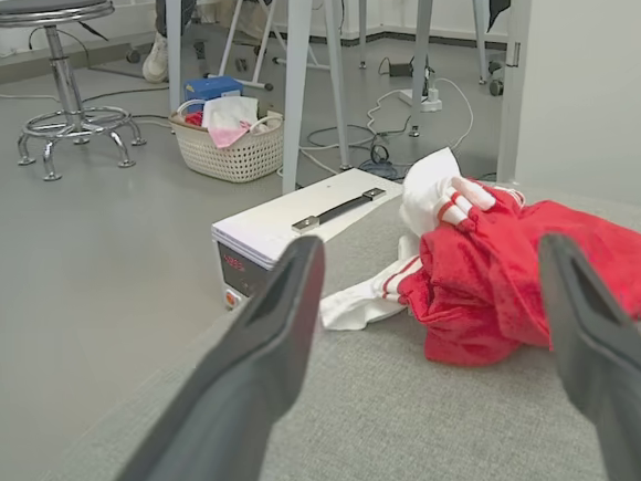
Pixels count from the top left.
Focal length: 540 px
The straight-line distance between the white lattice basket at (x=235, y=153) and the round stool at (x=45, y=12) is 59 cm.
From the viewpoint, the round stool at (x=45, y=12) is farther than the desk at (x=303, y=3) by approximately 35 cm.
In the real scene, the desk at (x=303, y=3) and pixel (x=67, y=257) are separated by 74 cm, point to point.
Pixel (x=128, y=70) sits 276 cm from the camera.
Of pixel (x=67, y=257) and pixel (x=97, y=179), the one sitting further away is pixel (x=97, y=179).
